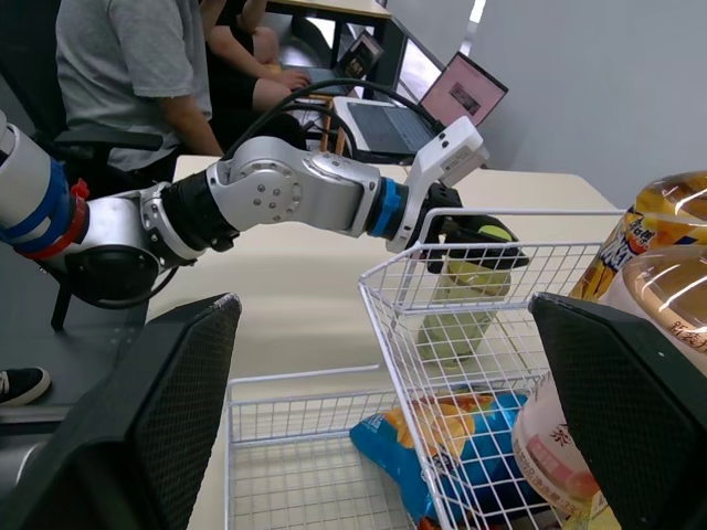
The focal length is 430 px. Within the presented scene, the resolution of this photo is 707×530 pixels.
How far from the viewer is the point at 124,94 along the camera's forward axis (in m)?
0.98

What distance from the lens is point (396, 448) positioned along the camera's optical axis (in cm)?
33.0

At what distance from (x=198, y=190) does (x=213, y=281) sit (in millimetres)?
195

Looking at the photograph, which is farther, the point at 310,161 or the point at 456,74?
the point at 456,74

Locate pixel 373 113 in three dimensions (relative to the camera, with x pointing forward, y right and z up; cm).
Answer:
(138.8, 5.7, 47.9)

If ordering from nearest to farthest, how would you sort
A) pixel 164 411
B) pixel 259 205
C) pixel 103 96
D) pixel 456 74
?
pixel 164 411 → pixel 259 205 → pixel 103 96 → pixel 456 74

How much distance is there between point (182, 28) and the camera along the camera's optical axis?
939mm

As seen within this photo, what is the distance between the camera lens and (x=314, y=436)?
40.0 cm

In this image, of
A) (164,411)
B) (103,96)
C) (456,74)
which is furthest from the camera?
(456,74)

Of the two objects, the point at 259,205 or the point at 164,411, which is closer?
the point at 164,411

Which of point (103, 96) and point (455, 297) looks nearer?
point (455, 297)

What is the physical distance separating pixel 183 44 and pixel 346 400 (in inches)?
34.27

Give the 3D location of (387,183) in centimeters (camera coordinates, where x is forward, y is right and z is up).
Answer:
(36.5, 2.6, 6.6)

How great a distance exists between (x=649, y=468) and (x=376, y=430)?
1.064ft

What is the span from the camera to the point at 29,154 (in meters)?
0.29

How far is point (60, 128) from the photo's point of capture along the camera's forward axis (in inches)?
40.56

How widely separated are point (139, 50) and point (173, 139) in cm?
23.6

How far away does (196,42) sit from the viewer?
3.298 ft

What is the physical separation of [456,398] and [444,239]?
0.13 m

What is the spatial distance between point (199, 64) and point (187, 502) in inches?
45.15

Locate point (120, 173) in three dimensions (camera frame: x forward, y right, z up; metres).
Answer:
(1.067, -0.582, 0.220)

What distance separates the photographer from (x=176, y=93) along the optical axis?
3.099 ft

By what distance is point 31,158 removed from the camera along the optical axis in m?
0.29
